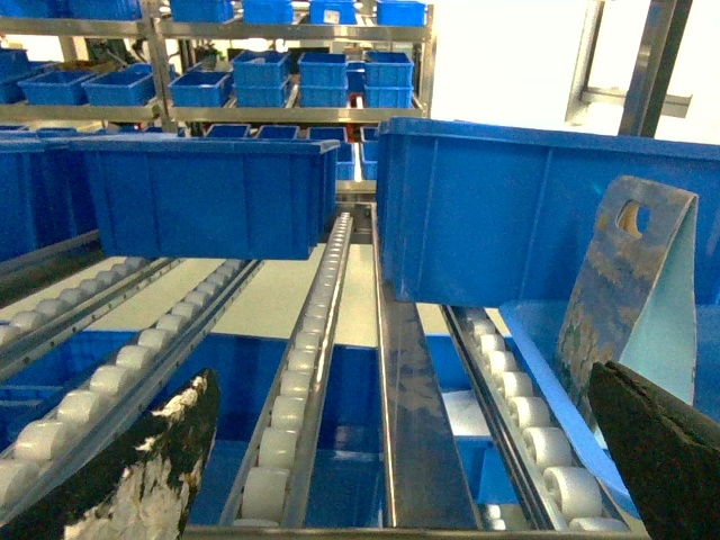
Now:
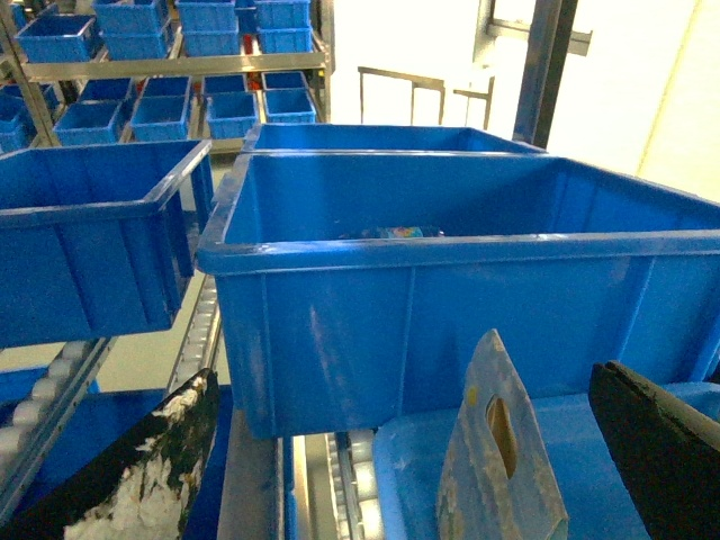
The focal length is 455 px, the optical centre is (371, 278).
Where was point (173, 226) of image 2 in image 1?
[320, 180]
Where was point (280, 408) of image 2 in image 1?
[425, 269]
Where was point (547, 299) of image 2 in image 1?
hidden
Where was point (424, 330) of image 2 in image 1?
[551, 210]
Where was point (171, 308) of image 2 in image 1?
[310, 244]
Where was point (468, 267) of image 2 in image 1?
[593, 156]
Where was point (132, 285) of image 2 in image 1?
[287, 215]
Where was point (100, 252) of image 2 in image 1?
[270, 183]
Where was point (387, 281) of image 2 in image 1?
[527, 160]
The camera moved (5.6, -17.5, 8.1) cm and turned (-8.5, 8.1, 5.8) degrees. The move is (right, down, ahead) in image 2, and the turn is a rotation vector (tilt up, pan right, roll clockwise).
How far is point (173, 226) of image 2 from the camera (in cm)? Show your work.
Match in image 1: (320, 180)
Lens distortion: small
With the camera's turn undone = (320, 180) rotated by (8.5, -8.1, -5.8) degrees = (235, 112)
Disparity in y = 112 - 226 = -114 px
Pixels from centre = 112 - 278 = -166 px
Depth = (focal length · move down - pixels from centre · move ahead) / disparity = (455 · (-17.5) - (-166) · 8.1) / (-114) = (-7962.5 - (-1344.6)) / (-114) = -6617.9 / (-114) = 58.1 cm
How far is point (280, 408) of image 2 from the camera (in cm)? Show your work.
Match in image 1: (425, 269)
Lens distortion: small
With the camera's turn undone = (425, 269) rotated by (8.5, -8.1, -5.8) degrees = (356, 199)
Disparity in y = 199 - 408 = -209 px
Pixels from centre = 199 - 278 = -79 px
Depth = (focal length · move down - pixels from centre · move ahead) / disparity = (455 · (-17.5) - (-79) · 8.1) / (-209) = (-7962.5 - (-639.9)) / (-209) = -7322.6 / (-209) = 35.0 cm
